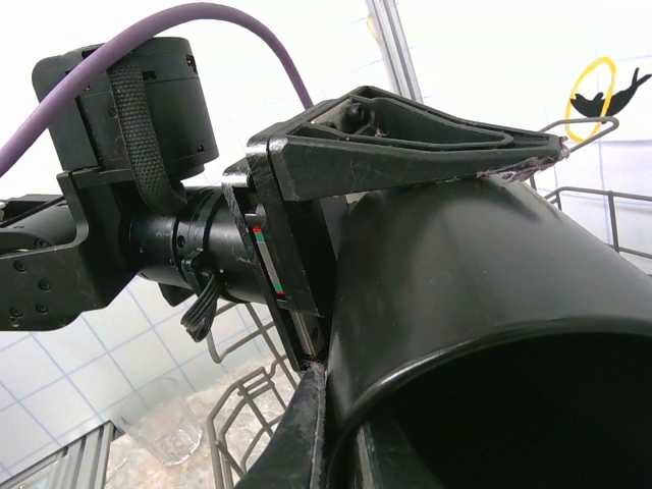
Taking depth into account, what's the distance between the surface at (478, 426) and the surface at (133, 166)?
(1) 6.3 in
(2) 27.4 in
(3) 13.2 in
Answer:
(1) 6.3 in
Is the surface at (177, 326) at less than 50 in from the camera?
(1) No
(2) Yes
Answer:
(2) Yes
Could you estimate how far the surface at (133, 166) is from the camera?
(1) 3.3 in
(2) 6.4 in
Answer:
(2) 6.4 in
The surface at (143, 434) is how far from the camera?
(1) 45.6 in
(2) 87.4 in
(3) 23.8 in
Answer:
(3) 23.8 in
